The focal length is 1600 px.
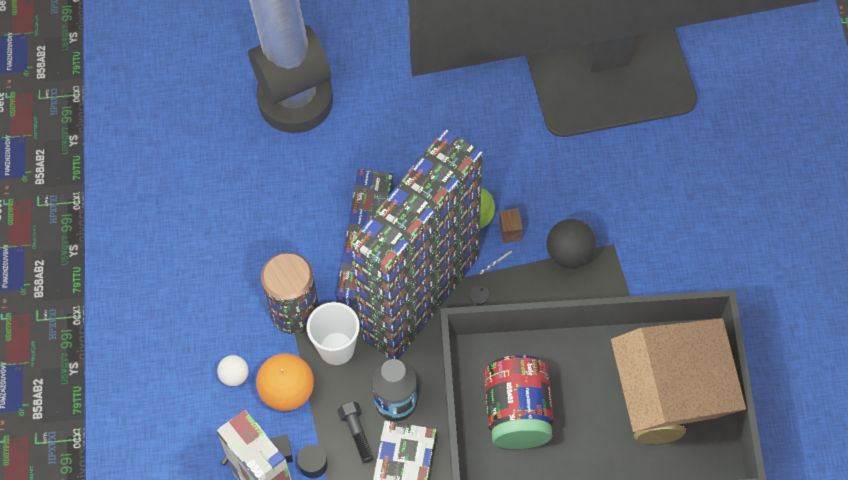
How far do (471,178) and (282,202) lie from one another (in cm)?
38.3

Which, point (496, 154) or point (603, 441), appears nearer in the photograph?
point (603, 441)

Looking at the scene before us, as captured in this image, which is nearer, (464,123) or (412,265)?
(412,265)

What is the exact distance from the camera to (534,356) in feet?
6.889

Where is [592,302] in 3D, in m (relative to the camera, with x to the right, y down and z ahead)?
(0.216, 0.080, 2.054)

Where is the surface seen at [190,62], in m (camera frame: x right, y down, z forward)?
(-0.337, -0.256, 2.309)

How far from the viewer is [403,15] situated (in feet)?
7.677

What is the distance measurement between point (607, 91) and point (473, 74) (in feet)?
0.632

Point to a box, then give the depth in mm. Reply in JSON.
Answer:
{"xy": [677, 374], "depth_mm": 1937}

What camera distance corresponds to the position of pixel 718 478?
2.024 meters

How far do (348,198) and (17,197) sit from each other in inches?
49.90

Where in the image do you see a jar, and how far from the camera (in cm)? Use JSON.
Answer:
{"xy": [518, 402], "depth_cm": 198.6}

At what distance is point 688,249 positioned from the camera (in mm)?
2168

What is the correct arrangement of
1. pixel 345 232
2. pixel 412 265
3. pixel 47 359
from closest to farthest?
1. pixel 412 265
2. pixel 345 232
3. pixel 47 359

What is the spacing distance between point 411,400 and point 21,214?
1.471 metres

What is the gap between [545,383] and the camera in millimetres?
2015

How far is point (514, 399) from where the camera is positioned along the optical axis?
198.8 cm

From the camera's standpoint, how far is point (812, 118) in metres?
2.255

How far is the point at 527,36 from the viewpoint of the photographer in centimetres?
214.1
